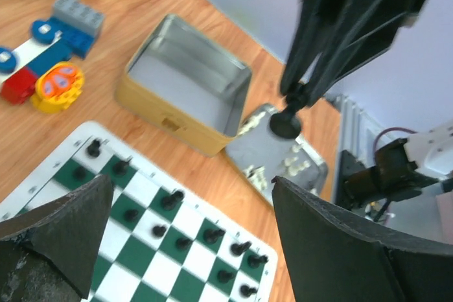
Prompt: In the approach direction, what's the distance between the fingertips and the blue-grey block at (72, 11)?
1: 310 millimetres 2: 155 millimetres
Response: 1: 310 millimetres

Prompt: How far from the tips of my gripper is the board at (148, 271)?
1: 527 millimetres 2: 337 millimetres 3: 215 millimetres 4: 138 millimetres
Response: 3: 215 millimetres

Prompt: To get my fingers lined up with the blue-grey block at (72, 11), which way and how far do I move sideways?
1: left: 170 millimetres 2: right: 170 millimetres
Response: 1: left: 170 millimetres

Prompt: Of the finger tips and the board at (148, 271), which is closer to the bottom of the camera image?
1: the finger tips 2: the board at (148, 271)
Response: 2: the board at (148, 271)

